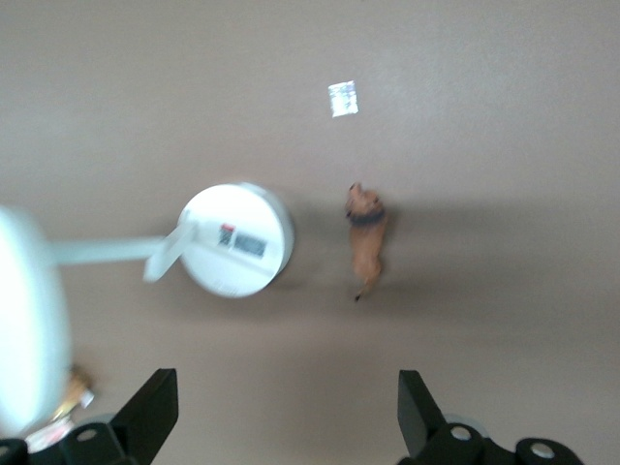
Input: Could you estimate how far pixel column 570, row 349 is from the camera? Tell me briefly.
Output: Roughly 0.37 m from the viewpoint.
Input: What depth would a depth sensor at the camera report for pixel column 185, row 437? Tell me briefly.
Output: Looks like 0.50 m.
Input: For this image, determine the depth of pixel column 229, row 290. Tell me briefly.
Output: That's 0.39 m.
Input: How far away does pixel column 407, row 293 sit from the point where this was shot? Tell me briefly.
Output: It's about 0.39 m away.
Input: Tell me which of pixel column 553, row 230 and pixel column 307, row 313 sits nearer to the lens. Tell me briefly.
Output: That would be pixel column 553, row 230.
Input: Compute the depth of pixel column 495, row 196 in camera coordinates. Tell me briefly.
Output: Close to 0.35 m.
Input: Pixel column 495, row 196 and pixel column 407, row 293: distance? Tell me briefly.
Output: ~0.13 m
